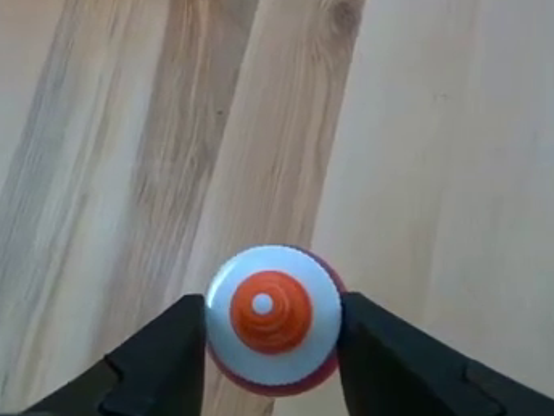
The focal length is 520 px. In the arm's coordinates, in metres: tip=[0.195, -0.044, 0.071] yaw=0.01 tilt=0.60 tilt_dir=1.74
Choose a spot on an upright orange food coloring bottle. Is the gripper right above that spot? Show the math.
Upright orange food coloring bottle: pixel (269, 321)
Where the gripper would land: (275, 320)
Offset right in the picture ≈ 0.000 m
Offset up in the picture ≈ -0.001 m
Picture right, in the arm's axes = (cos(yaw), sin(yaw)) = (cos(0.01), sin(0.01)) = (1.000, 0.010)
Picture up, in the arm's axes = (-sin(yaw), cos(yaw)) = (-0.010, 1.000)
Move = offset right * picture right + offset up * picture up = 0.000 * (1.000, 0.010) + (-0.001) * (-0.010, 1.000) = (0.000, -0.001) m
New position = tip + move = (0.195, -0.044) + (0.000, -0.001) = (0.195, -0.045) m
Distance to move = sqrt(0.000^2 + (-0.001)^2) = 0.001 m
Lined up (within 0.02 m)? 0.001 < 0.02, so yes
